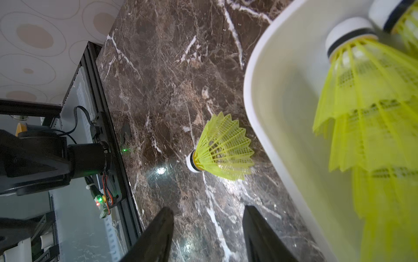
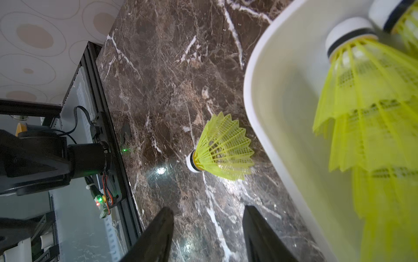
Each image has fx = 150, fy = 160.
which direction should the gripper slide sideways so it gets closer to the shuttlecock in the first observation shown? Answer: Right
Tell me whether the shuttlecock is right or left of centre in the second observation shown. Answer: Right
